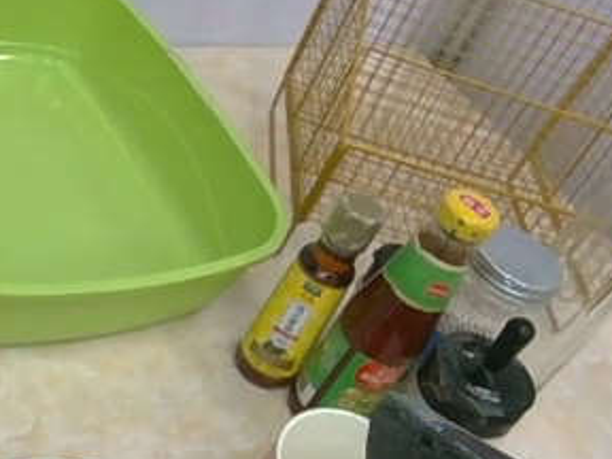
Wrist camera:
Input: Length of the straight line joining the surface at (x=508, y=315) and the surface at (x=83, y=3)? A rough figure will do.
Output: 44 centimeters
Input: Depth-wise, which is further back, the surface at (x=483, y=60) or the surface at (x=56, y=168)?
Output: the surface at (x=483, y=60)
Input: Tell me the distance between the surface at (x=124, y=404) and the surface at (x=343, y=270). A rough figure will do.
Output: 16 centimeters
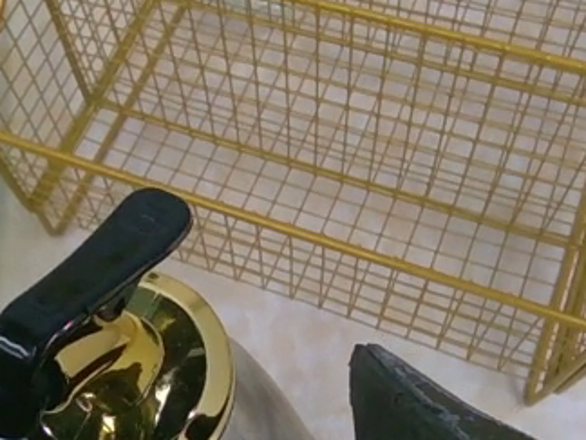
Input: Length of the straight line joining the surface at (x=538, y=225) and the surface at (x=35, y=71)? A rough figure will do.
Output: 30 centimeters
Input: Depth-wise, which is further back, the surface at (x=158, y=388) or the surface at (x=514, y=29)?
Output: the surface at (x=514, y=29)
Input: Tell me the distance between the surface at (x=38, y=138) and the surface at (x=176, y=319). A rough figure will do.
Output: 36 centimeters
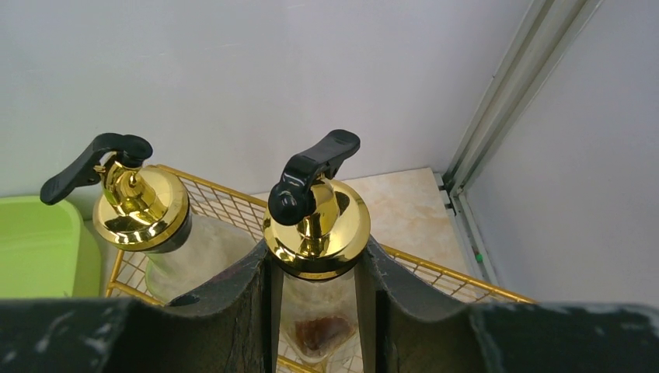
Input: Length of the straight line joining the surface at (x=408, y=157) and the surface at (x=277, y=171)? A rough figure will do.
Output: 18 centimeters
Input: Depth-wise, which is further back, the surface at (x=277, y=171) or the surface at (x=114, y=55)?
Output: the surface at (x=277, y=171)
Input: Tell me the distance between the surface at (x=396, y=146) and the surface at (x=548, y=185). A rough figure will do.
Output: 17 centimeters
